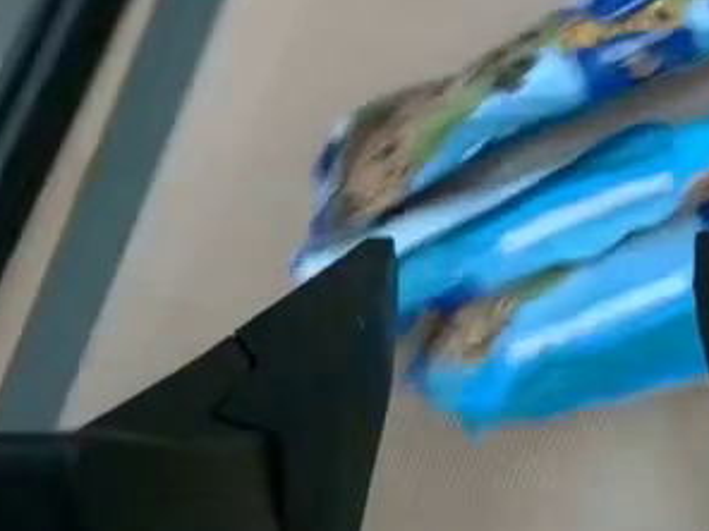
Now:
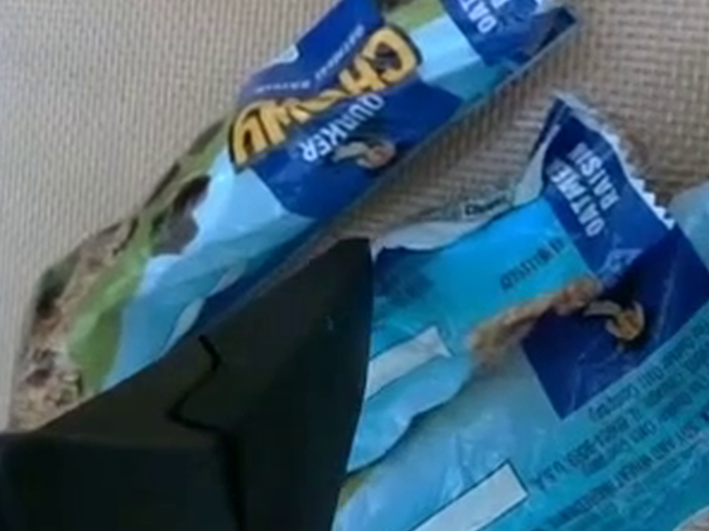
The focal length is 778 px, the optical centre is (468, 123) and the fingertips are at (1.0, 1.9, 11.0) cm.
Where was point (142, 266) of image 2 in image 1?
[483, 98]
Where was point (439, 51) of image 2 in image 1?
[699, 17]
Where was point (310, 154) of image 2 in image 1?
[605, 59]
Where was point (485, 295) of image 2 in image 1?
[703, 160]
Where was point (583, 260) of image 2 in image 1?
out of view
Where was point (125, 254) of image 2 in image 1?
[471, 88]
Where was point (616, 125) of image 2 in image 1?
out of view
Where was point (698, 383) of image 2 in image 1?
out of view
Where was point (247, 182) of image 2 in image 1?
[562, 65]
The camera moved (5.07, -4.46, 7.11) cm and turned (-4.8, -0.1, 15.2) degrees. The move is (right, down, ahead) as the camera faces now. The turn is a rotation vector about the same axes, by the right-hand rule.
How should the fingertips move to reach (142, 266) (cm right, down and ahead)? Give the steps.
Same point in image 1: (483, 98)
Lens distortion: small
Without the rotation = (483, 98) rotated by (4.8, 0.1, -15.2) degrees = (469, 30)
Shift in x = 469 − 142 = 327 px
Pixels from centre = 469 − 468 = 1 px
Depth = (focal length × move right − pixels from centre × move ahead) / shift = (778 × 5.07 − 1 × 7.11) / 327 = (3944.46 − 7.11) / 327 = 3937.35 / 327 = 12.0 cm
Right of the camera = (x − centre x) × depth / focal length = (142 − 468) × 12.0 / 778 = -5.0 cm
Down from the camera = (y − centre y) × depth / focal length = (266 − 123) × 12.0 / 778 = 2.2 cm
From the fingertips = (right, down, depth) − fingertips = (-5.0, 2.2, 12.0) − (1.0, 1.9, 11.0) = (-6.0, 0.3, 1.0) cm
Is that point where the fingertips would close? no
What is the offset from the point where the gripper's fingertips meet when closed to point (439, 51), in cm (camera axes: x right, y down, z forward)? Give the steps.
Same point in image 1: (699, 17)
Lens distortion: small
Without the rotation = (699, 17) rotated by (4.8, 0.1, -15.2) degrees = (659, -108)
Shift in x = 659 − 439 = 220 px
Pixels from centre = 659 − 468 = 191 px
Depth = (focal length × move right − pixels from centre × move ahead) / shift = (778 × 5.07 − 191 × 7.11) / 220 = (3944.46 − 1358.01) / 220 = 2586.45 / 220 = 11.8 cm
Right of the camera = (x − centre x) × depth / focal length = (439 − 468) × 11.8 / 778 = -0.4 cm
Down from the camera = (y − centre y) × depth / focal length = (51 − 123) × 11.8 / 778 = -1.1 cm
From the fingertips = (right, down, depth) − fingertips = (-0.4, -1.1, 11.8) − (1.0, 1.9, 11.0) = (-1.4, -3.0, 0.8) cm
Is that point where the fingertips would close? no
